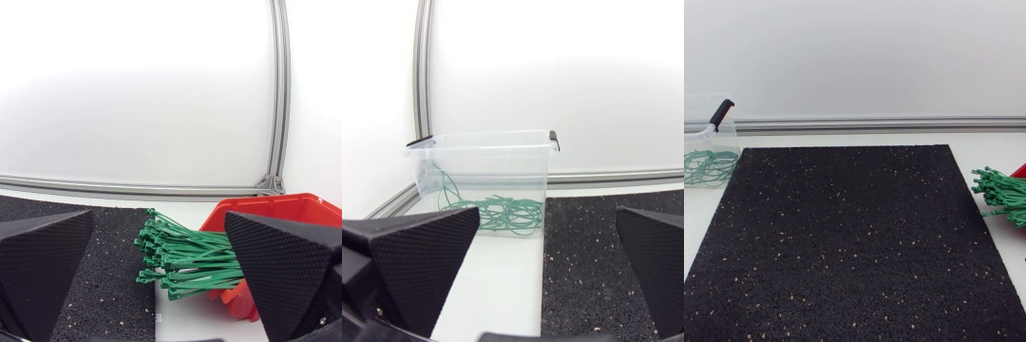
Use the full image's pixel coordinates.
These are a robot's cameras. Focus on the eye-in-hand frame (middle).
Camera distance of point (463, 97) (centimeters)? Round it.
Point (463, 97) sits about 61 cm away.
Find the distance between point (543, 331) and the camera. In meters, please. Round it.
Around 0.19 m.
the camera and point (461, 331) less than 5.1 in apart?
no
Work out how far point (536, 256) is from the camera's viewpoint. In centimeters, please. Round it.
About 33 cm from the camera.
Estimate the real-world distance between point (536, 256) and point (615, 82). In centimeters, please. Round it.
50 cm
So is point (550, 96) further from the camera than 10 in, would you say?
yes
